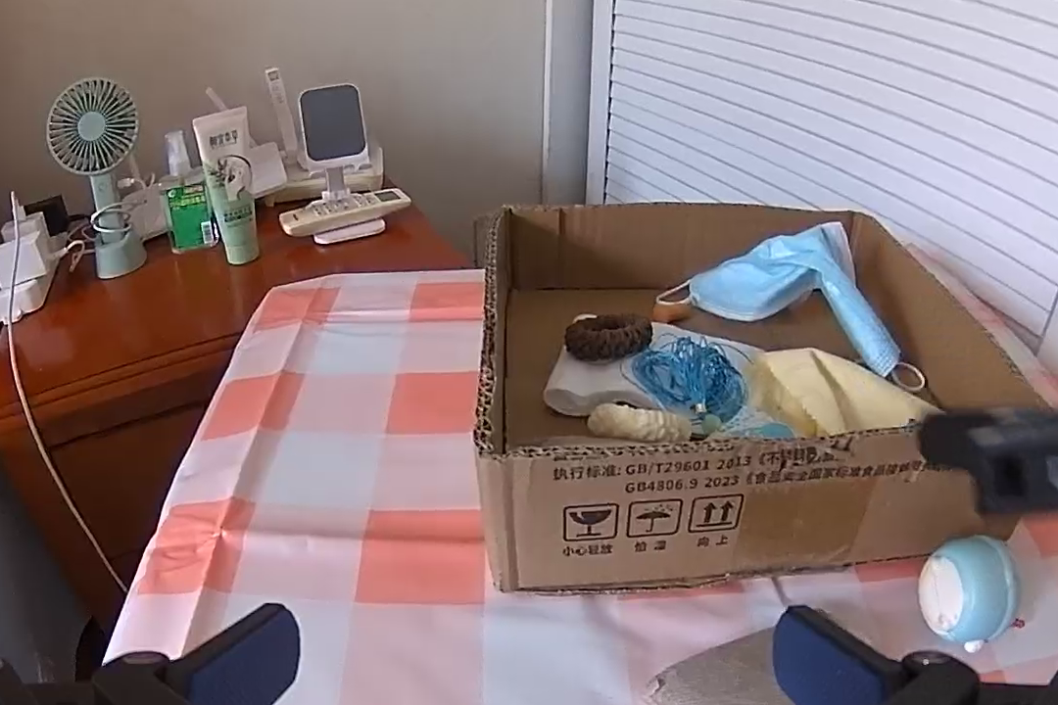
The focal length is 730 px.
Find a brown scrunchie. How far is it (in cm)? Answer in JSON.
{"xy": [596, 340], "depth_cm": 37.6}
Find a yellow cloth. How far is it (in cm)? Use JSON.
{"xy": [819, 393], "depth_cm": 35.5}
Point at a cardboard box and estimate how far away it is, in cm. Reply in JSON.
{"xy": [704, 512], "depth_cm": 27.5}
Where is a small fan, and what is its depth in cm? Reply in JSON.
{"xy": [90, 127], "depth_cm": 59.2}
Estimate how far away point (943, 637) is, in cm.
26.7
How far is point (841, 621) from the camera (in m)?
0.287
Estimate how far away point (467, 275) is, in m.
0.525
